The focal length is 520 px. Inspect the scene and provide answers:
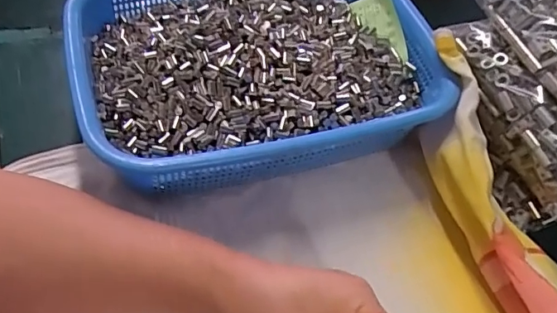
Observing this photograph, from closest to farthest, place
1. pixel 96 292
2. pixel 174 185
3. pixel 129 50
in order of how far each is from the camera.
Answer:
pixel 96 292
pixel 174 185
pixel 129 50

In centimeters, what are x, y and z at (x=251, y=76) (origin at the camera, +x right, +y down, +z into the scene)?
(-2.1, -6.1, 39.1)

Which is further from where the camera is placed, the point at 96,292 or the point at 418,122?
the point at 418,122

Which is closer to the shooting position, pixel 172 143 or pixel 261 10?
pixel 172 143

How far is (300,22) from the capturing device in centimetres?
44.2

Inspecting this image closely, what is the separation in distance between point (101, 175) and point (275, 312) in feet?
0.59

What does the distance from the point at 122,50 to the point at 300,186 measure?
17.8 cm

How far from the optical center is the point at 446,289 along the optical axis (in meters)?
0.39

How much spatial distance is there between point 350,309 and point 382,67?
22.1 centimetres

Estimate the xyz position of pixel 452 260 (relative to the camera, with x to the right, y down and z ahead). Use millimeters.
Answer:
(128, 76, 393)

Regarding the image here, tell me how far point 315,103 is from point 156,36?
0.14 meters

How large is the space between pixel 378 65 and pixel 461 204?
13.3 centimetres

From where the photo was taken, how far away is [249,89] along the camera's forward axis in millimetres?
386

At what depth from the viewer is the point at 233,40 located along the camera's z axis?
40.0 cm

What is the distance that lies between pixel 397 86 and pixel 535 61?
0.10 metres

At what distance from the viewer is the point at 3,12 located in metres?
0.57

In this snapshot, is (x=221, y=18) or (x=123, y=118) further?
(x=221, y=18)

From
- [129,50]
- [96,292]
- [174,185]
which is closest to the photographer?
[96,292]

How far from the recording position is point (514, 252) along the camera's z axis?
338 millimetres

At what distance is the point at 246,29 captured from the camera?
414 millimetres

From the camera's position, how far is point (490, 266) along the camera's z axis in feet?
1.20

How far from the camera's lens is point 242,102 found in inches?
15.08

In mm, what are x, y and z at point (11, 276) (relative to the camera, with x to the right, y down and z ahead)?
(-151, 68, 287)
